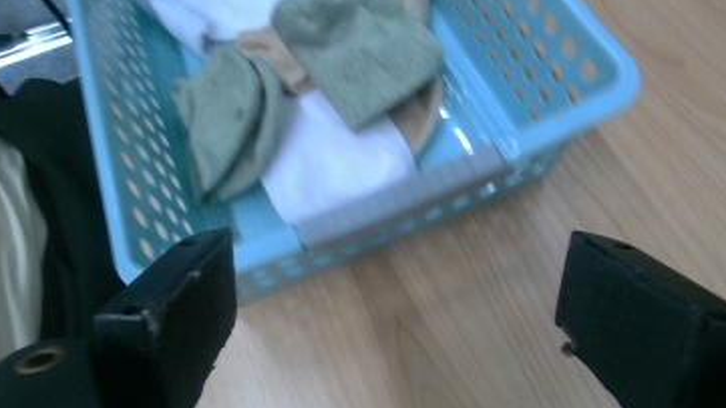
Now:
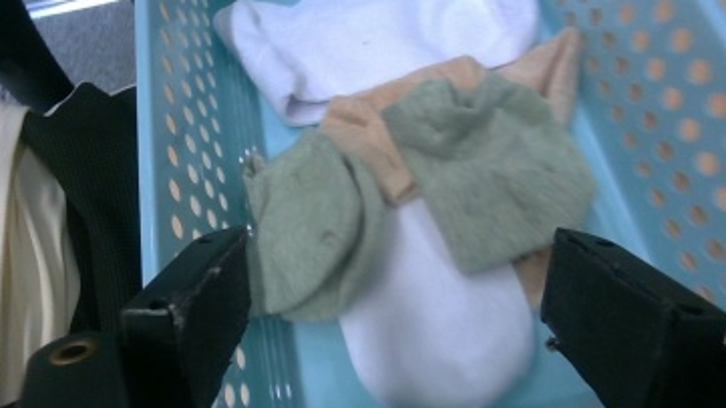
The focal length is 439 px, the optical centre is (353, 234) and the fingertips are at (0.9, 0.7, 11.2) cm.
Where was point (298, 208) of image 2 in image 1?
[217, 105]
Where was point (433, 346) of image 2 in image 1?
[339, 187]
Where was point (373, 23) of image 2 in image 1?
out of view
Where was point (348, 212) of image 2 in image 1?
[251, 89]
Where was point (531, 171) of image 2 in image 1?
[390, 44]
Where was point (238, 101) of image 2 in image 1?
[164, 56]
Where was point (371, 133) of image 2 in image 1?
[273, 54]
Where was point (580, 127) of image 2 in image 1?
[438, 26]
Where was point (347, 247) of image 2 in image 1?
[254, 116]
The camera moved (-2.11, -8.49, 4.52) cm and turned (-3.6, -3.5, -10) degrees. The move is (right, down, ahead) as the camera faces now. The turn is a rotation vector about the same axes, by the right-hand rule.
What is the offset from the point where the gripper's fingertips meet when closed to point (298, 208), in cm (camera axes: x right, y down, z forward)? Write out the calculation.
Same point in image 1: (217, 105)
Lens distortion: small
Corrected for the turn = (217, 105) rotated by (3.6, 3.5, 10) degrees = (270, 57)
Disparity in y = 57 - 208 = -151 px
Pixels from centre = 57 - 234 = -177 px
Depth = (focal length × move down - pixels from centre × move ahead) / disparity = (439 × (-8.49) - (-177) × 4.52) / (-151) = (-3727.11 - (-800.04)) / (-151) = -2927.07 / (-151) = 19.4 cm
Right of the camera = (x - centre x) × depth / focal length = (298 - 353) × 19.4 / 439 = -2.4 cm
Down from the camera = (y - centre y) × depth / focal length = (208 - 234) × 19.4 / 439 = -1.1 cm
From the fingertips = (right, down, depth) - fingertips = (-2.4, -1.1, 19.4) - (0.9, 0.7, 11.2) = (-3.3, -1.8, 8.2) cm
Would closing now pinch that exact spot? no
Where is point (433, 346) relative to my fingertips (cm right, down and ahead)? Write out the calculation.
Same point in image 1: (339, 187)
Lens distortion: small
Corrected for the turn = (339, 187) rotated by (3.6, 3.5, 10) degrees = (377, 160)
Disparity in y = 160 - 346 = -186 px
Pixels from centre = 160 - 234 = -74 px
Depth = (focal length × move down - pixels from centre × move ahead) / disparity = (439 × (-8.49) - (-74) × 4.52) / (-186) = (-3727.11 - (-334.48)) / (-186) = -3392.63 / (-186) = 18.2 cm
Right of the camera = (x - centre x) × depth / focal length = (433 - 353) × 18.2 / 439 = 3.3 cm
Down from the camera = (y - centre y) × depth / focal length = (346 - 234) × 18.2 / 439 = 4.6 cm
From the fingertips = (right, down, depth) - fingertips = (3.3, 4.6, 18.2) - (0.9, 0.7, 11.2) = (2.4, 3.9, 7.0) cm
Would closing now pinch that exact spot? no
